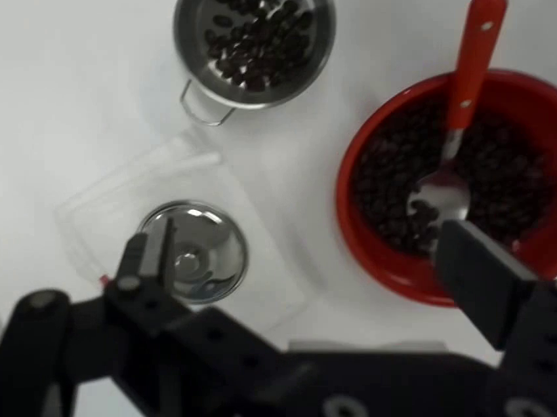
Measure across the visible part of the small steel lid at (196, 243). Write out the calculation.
Actual size ≈ 8.8 cm
Edge pixels: (174, 201), (225, 296)
Size in the image = √((225 - 174)² + (296 - 201)²) = 108 px
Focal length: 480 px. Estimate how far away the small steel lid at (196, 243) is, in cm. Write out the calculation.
Depth = focal length × actual size / size in the image = 480 × 8.8 / 108 = 39.1 cm
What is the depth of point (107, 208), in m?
0.40
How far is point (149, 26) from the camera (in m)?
0.36
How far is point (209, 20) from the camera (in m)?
0.34
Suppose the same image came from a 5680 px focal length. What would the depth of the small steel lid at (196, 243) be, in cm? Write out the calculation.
Depth = focal length × actual size / size in the image = 5680 × 8.8 / 108 = 462.8 cm
